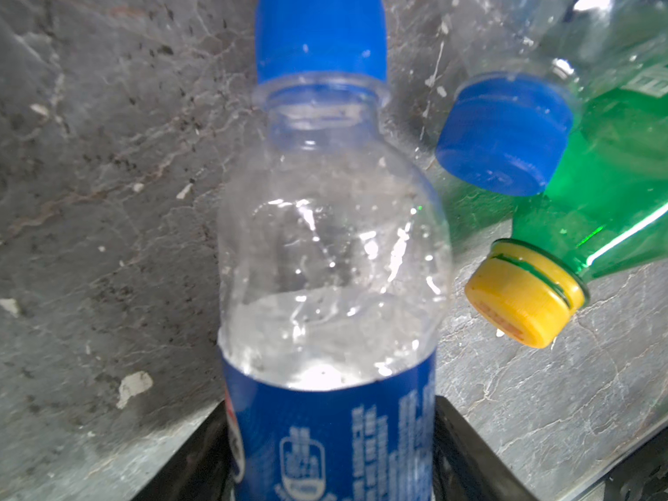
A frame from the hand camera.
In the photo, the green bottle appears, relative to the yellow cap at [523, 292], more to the right.
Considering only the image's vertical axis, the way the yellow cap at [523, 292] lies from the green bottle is down.
